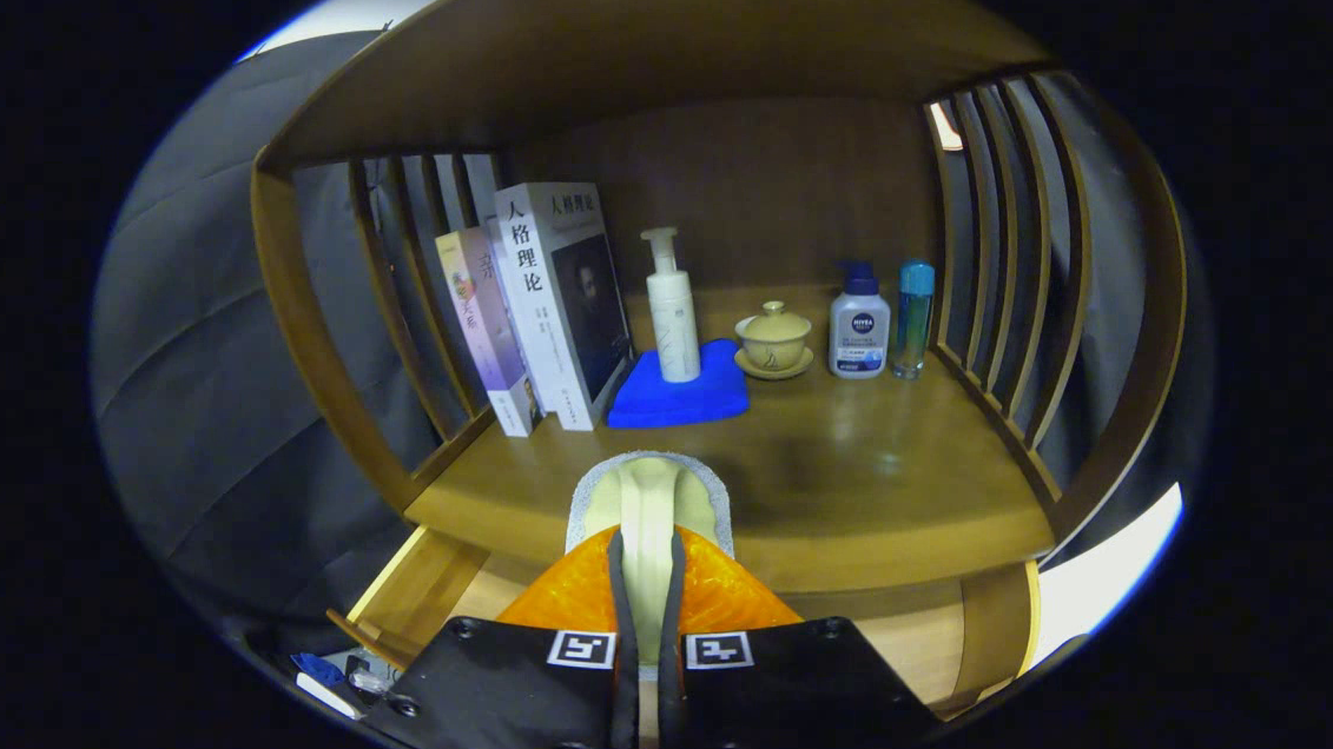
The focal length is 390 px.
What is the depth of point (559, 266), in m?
0.32
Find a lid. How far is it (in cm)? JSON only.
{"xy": [774, 324], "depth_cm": 38.3}
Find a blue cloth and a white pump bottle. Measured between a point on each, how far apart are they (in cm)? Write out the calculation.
Blue cloth: at (654, 404), depth ≈ 36.3 cm
White pump bottle: at (671, 300), depth ≈ 37.0 cm
Gap across the image ≈ 11.6 cm
Depth gap = 37.0 − 36.3 = 0.7 cm
Total distance = √(gap across the image² + depth gap²) = √(11.6² + 0.7²) = 11.6 cm
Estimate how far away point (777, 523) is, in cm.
23.0
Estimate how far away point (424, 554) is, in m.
0.27
